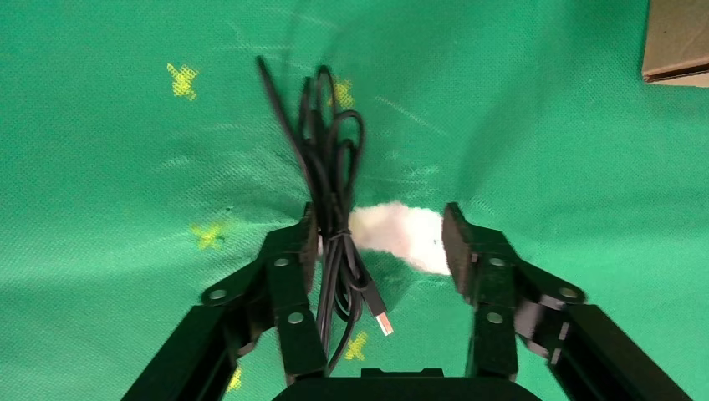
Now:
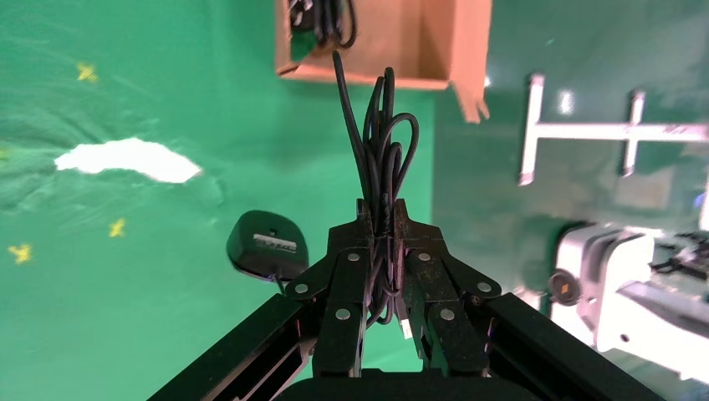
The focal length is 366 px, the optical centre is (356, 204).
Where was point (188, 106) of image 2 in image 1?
[486, 144]
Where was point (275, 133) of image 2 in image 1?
[624, 188]
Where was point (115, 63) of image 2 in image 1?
[383, 73]
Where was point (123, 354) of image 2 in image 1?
out of view
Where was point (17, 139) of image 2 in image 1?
[239, 205]
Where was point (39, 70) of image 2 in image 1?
[277, 94]
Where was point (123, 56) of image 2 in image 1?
[396, 60]
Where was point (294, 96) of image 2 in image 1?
[666, 118]
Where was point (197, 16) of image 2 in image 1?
out of view
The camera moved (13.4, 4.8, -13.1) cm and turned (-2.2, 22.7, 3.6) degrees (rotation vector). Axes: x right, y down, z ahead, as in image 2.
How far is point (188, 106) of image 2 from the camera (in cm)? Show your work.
In image 1: (486, 144)
Lens distortion: small
Without the rotation = (486, 144) rotated by (2.2, -22.7, -3.6) degrees = (332, 130)
Shift in x = 332 - 188 = 144 px
Pixels from centre = 332 - 356 = -24 px
Depth = (focal length × move right - pixels from centre × move ahead) / shift = (366 × 13.4 - (-24) × (-13.1)) / 144 = (4904.4 - 314.4) / 144 = 4590 / 144 = 31.9 cm
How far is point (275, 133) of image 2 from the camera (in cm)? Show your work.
In image 1: (624, 188)
Lens distortion: small
Without the rotation = (624, 188) rotated by (2.2, -22.7, -3.6) degrees = (443, 168)
Shift in x = 443 - 275 = 168 px
Pixels from centre = 443 - 356 = 87 px
Depth = (focal length × move right - pixels from centre × move ahead) / shift = (366 × 13.4 - 87 × (-13.1)) / 168 = (4904.4 - (-1139.7)) / 168 = 6044.1 / 168 = 36.0 cm
